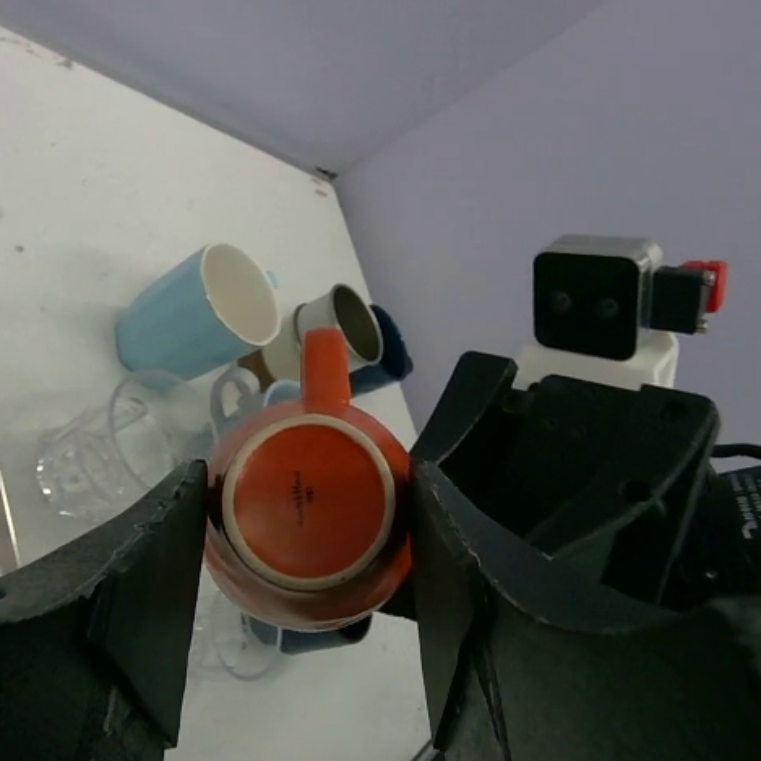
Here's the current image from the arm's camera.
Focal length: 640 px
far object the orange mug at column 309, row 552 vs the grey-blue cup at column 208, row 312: grey-blue cup
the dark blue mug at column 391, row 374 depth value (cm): 71.2
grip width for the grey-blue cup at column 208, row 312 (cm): 7.6
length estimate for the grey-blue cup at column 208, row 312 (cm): 13.1
